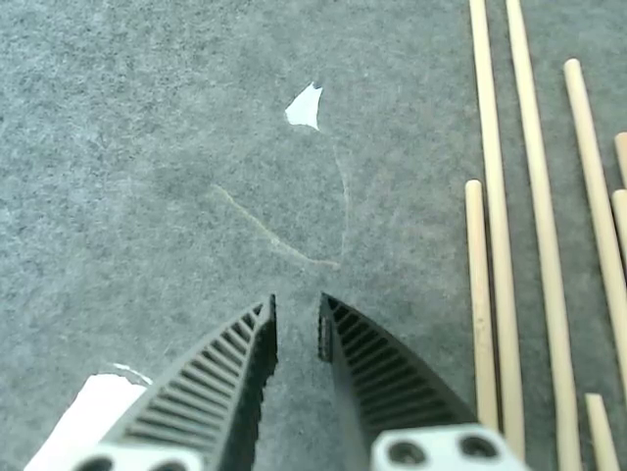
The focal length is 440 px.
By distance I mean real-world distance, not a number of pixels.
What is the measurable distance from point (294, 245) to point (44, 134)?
0.112 meters

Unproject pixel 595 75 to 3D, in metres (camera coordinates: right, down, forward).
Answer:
(0.113, -0.064, 0.177)

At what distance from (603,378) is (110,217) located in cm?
18.2

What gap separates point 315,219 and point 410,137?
0.050 meters

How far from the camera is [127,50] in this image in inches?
7.44

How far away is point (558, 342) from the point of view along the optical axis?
0.147 metres

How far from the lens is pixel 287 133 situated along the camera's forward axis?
175 millimetres

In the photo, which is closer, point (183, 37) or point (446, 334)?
point (446, 334)

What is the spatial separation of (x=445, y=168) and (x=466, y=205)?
17 millimetres

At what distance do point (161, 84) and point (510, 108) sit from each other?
0.141 m

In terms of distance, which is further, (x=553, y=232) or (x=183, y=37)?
(x=183, y=37)

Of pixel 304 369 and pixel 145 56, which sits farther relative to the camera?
pixel 145 56

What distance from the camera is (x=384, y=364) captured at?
0.330ft

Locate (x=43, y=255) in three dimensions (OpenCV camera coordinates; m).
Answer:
(-0.100, 0.008, 0.165)

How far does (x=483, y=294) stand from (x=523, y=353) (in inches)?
0.92

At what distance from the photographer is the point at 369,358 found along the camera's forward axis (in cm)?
10.3

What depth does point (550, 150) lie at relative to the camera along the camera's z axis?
169mm

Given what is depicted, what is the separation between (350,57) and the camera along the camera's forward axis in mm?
184

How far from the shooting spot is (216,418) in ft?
0.272

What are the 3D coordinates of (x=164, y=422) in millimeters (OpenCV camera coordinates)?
(-27, 34, 82)

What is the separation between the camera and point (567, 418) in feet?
0.457
